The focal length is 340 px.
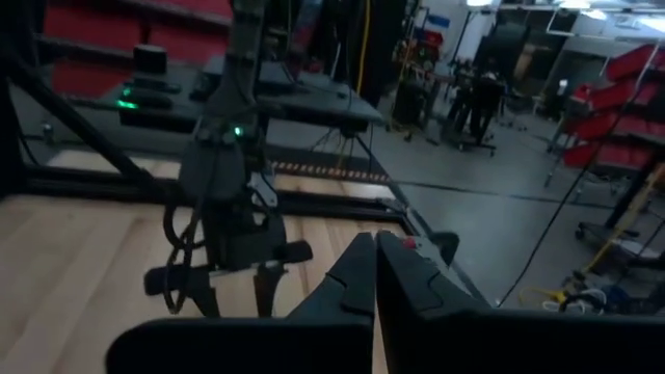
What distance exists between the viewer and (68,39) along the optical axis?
2037mm

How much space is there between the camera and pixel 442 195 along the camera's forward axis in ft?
9.981

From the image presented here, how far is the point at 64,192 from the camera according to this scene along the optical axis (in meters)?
0.572

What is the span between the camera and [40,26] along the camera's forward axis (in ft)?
6.586

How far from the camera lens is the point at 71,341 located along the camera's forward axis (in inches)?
14.40

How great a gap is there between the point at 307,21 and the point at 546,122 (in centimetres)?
506.3

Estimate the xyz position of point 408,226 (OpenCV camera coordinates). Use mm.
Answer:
(157, 83, 724)

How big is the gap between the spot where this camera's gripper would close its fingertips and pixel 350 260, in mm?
28

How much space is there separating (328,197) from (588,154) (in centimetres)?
368.7

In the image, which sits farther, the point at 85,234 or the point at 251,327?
the point at 85,234

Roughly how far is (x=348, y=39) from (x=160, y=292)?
1051mm

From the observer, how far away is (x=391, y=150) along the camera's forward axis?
386.1 cm

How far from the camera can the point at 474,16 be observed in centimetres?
451.5

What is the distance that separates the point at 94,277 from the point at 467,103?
4584 mm

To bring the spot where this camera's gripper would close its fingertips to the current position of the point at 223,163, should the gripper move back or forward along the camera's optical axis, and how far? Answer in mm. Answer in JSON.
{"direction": "forward", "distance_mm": 222}

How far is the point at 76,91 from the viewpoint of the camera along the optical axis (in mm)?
2175

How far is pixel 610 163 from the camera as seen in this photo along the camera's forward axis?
328.3 centimetres

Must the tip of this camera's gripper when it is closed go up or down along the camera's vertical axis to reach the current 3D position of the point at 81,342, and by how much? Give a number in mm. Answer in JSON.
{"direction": "down", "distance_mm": 151}

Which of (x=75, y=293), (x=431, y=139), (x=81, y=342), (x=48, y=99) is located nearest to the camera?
(x=81, y=342)

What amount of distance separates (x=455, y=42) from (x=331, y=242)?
485.4 cm

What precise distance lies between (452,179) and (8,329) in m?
3.488

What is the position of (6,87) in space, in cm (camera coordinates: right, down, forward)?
(-48.7, -14.9, 49.6)

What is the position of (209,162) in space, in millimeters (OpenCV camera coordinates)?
(-121, -25, 324)

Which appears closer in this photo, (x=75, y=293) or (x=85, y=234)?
(x=75, y=293)

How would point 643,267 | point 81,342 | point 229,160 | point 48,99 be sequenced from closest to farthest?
point 229,160
point 81,342
point 48,99
point 643,267

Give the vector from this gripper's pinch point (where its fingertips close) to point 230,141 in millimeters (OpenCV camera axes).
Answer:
(-117, -66, 232)

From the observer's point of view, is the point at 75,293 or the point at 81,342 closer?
the point at 81,342
